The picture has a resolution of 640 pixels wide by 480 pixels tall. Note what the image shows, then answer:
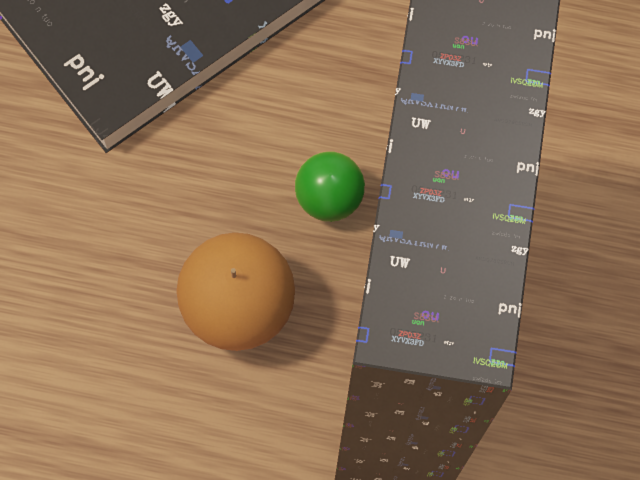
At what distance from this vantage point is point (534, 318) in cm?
86.8

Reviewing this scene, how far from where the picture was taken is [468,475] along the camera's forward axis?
0.840 m

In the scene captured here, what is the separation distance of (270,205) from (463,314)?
361mm

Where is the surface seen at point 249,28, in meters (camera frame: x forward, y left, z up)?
(0.898, 0.041, 0.124)

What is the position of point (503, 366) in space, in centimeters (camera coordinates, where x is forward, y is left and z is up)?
(53.2, -6.4, -4.4)

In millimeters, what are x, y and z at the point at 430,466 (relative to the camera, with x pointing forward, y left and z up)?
(693, -50, -102)

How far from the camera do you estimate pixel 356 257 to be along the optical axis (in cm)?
87.8

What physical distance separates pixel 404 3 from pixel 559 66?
101mm

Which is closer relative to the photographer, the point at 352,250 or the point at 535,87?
the point at 535,87

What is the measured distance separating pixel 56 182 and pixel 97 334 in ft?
0.312

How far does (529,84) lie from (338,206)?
0.980 ft

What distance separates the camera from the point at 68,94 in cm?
88.3

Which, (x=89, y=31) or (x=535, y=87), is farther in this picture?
(x=89, y=31)

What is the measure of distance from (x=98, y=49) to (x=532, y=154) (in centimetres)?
40.1

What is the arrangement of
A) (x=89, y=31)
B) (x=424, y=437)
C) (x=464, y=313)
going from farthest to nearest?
(x=89, y=31) → (x=424, y=437) → (x=464, y=313)

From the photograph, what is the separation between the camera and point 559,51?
920 millimetres

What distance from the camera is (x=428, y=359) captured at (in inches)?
20.98

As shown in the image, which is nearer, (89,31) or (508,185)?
(508,185)

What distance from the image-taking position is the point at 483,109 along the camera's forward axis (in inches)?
22.14

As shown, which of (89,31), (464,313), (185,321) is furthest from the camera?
(89,31)

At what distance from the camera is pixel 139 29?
89.6 centimetres

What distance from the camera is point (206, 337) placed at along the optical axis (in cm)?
82.4

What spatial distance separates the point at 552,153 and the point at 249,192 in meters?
0.179
